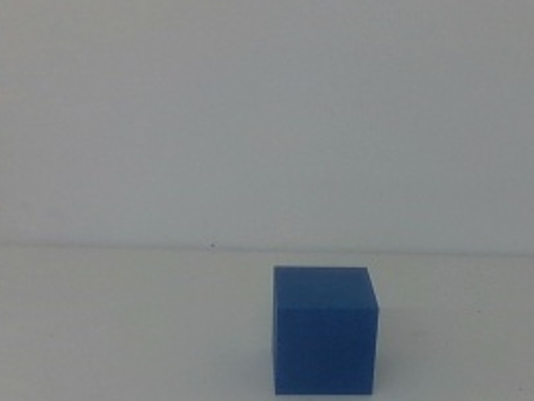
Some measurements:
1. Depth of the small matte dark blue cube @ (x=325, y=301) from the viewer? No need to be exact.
47 cm
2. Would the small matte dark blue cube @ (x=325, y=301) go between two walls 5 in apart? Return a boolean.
True
